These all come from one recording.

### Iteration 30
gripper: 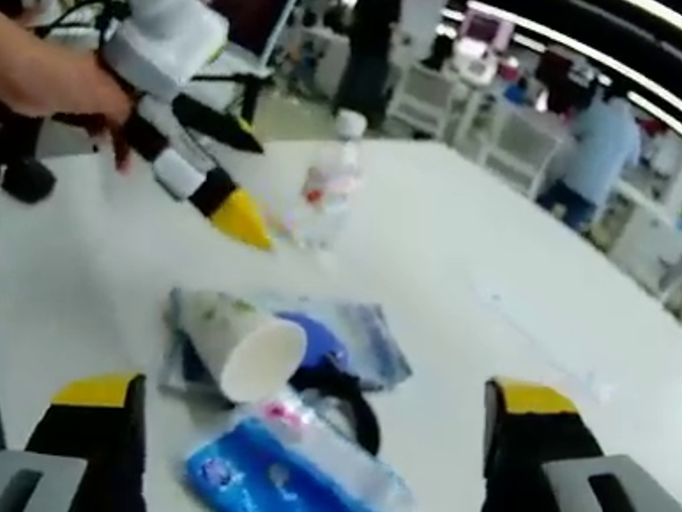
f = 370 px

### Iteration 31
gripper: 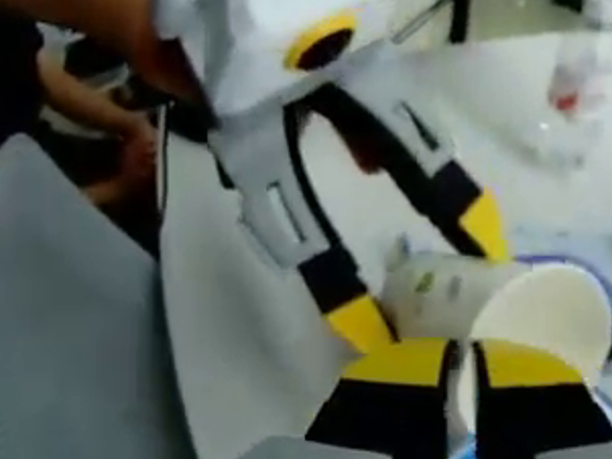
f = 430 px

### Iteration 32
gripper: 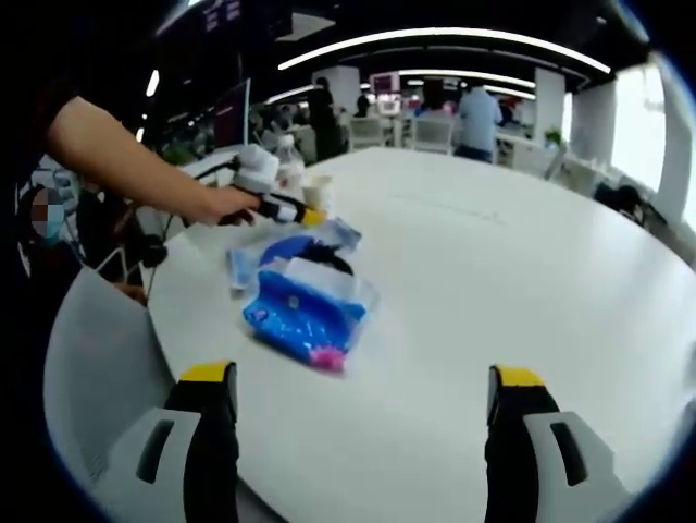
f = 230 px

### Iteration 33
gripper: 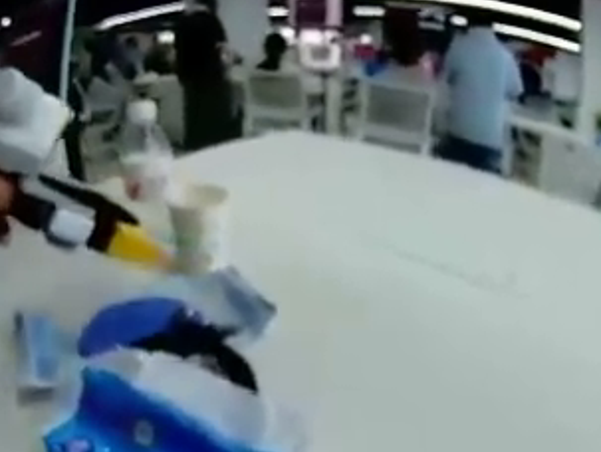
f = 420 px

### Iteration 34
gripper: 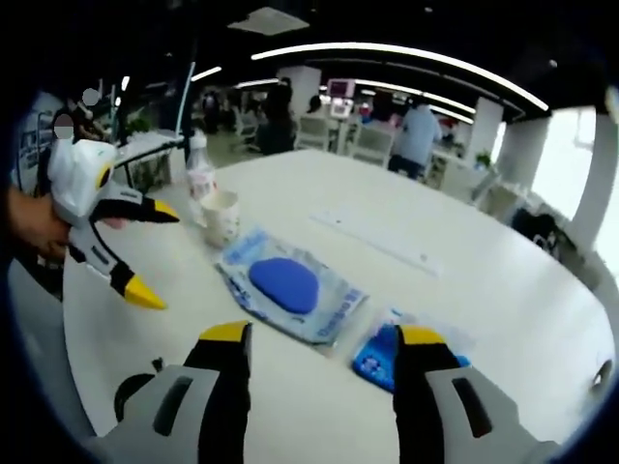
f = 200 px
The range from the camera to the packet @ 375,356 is 19.6 centimeters.
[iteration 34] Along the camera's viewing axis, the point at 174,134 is 45.1 centimeters out.
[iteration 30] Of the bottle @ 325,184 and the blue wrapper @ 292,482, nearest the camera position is the blue wrapper.
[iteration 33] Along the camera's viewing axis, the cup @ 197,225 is 41.0 centimeters out.
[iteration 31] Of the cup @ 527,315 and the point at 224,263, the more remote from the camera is the point at 224,263.
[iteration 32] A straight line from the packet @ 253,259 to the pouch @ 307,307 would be 17.7 centimeters long.
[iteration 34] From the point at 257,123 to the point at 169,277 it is 405.8 centimeters.
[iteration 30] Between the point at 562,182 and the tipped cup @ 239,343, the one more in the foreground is the tipped cup @ 239,343.
